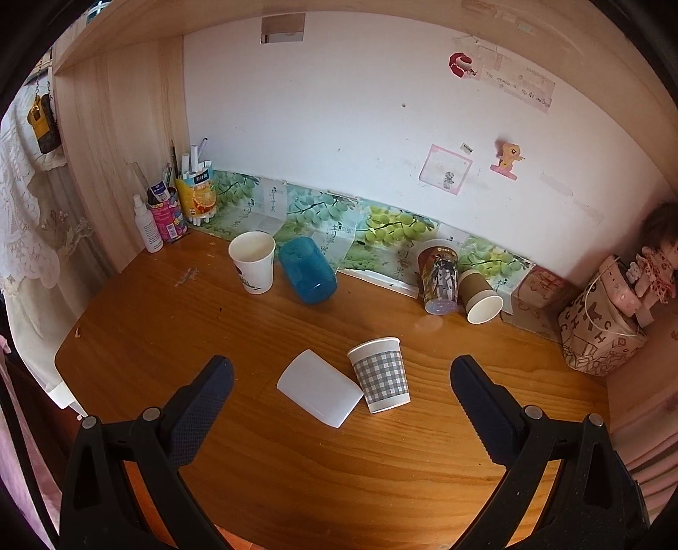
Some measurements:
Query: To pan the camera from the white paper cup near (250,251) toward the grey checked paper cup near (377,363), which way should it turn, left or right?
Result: right
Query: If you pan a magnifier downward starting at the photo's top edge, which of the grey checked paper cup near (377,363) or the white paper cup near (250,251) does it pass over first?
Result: the white paper cup
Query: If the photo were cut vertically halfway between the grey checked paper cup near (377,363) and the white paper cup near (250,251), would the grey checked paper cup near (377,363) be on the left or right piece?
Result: right
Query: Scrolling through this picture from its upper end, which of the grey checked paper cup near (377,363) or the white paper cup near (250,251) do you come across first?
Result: the white paper cup
